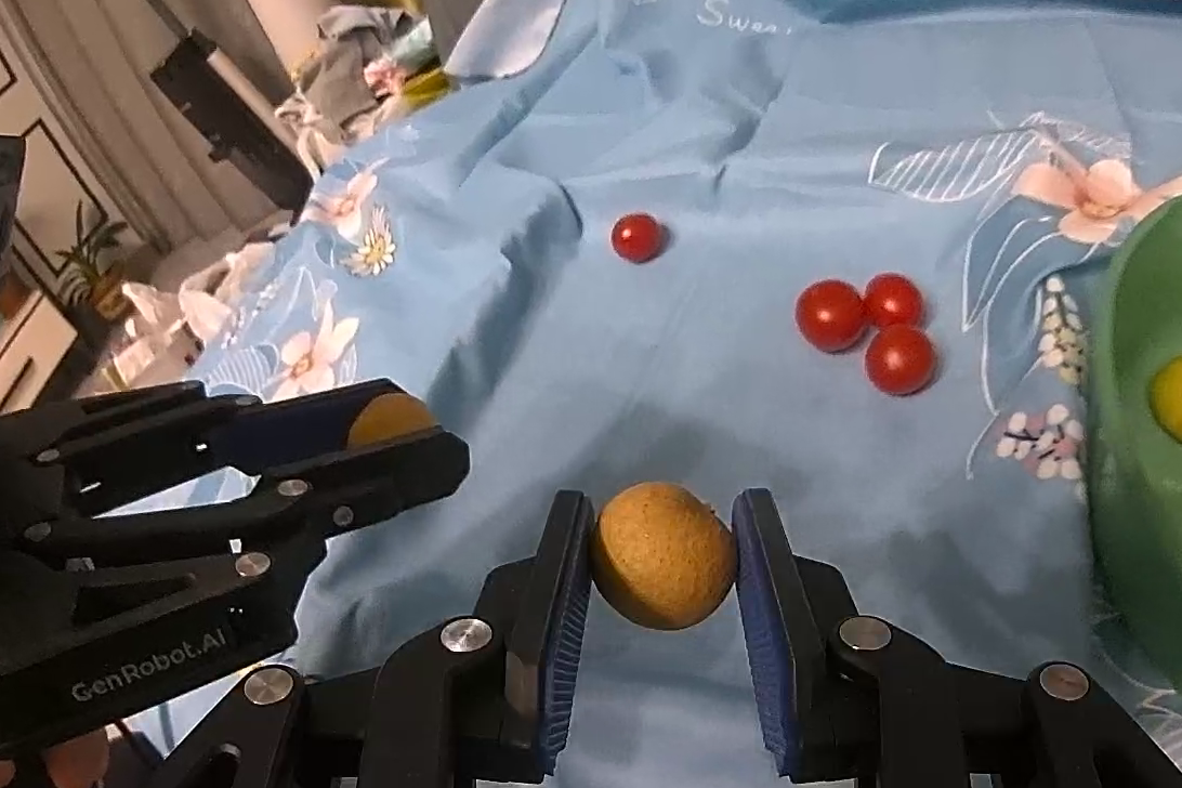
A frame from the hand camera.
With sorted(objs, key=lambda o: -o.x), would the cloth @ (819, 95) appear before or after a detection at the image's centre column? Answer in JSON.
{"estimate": "before"}
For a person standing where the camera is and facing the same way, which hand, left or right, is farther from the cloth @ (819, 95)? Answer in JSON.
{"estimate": "left"}
